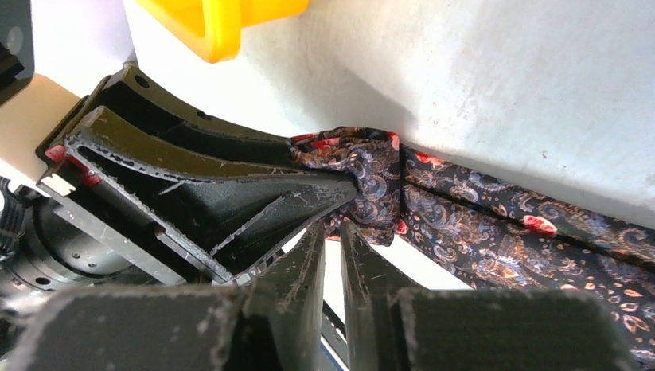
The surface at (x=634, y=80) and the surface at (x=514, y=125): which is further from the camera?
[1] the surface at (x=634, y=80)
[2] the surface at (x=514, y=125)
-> 2
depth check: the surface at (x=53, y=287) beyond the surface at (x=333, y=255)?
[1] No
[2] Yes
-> 1
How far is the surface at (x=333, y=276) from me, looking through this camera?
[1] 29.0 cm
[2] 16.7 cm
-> 1
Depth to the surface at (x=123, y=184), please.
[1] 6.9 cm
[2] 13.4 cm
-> 2
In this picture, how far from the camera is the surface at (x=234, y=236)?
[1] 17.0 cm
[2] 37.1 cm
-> 1
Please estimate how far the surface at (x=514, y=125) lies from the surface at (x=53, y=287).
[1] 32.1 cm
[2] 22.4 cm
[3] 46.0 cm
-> 2
